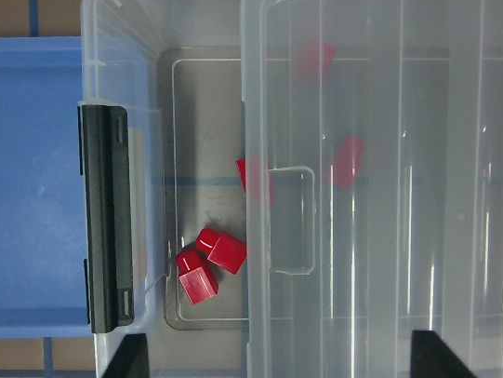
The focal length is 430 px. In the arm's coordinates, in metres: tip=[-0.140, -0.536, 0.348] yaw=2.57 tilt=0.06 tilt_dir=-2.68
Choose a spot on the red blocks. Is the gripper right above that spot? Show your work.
Red blocks: pixel (231, 253)
Where the gripper would land: (247, 217)
Offset right in the image ≈ -0.019 m
Offset up in the image ≈ -0.035 m
Image right, in the arm's axes = (cos(yaw), sin(yaw)) = (cos(2.57), sin(2.57)) = (-0.841, 0.541)
Image up, in the arm's axes = (-sin(yaw), cos(yaw)) = (-0.541, -0.841)
Move = offset right × image right + offset up × image up = -0.019 × (-0.841, 0.541) + (-0.035) × (-0.541, -0.841) = (0.035, 0.019) m
Goal = tip + move = (-0.140, -0.536) + (0.035, 0.019) = (-0.105, -0.517) m
Length of the move = √(0.035² + 0.019²) = 0.040 m
Lined up (within 0.02 m)? 0.040 ≥ 0.02, so no
